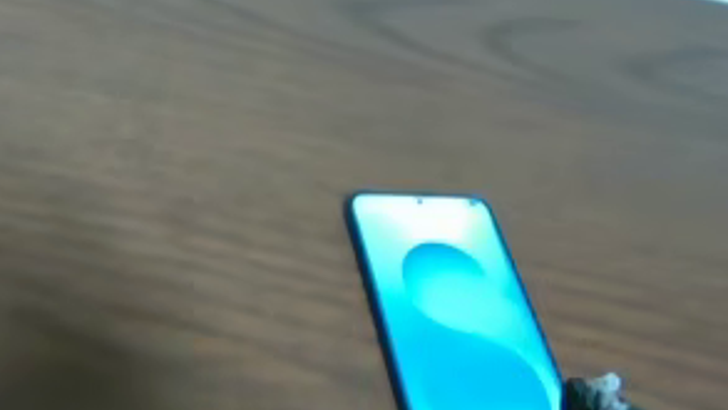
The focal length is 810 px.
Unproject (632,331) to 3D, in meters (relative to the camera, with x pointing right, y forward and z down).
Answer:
(0.121, 0.412, 0.058)

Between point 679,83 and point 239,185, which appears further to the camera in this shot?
point 679,83

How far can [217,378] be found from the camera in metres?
0.309

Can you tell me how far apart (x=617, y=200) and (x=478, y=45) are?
0.124m

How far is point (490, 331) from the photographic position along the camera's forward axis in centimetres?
36.5

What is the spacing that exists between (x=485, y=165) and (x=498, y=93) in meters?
0.065

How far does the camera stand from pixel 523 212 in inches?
17.18

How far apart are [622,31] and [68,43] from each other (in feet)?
1.269

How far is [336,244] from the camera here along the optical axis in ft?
1.227

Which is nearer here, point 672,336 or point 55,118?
point 55,118

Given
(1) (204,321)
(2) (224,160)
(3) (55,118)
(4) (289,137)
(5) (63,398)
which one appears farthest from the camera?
(4) (289,137)

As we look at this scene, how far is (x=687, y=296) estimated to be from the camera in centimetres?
44.3

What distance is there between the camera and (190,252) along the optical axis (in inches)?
13.33

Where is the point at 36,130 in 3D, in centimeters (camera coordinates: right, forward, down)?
(-14.7, 34.4, -3.3)

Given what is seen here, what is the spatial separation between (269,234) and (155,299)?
0.211ft

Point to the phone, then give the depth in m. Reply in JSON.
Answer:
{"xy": [465, 359], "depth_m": 0.352}

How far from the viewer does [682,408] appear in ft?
1.294

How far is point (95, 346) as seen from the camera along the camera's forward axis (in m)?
0.295
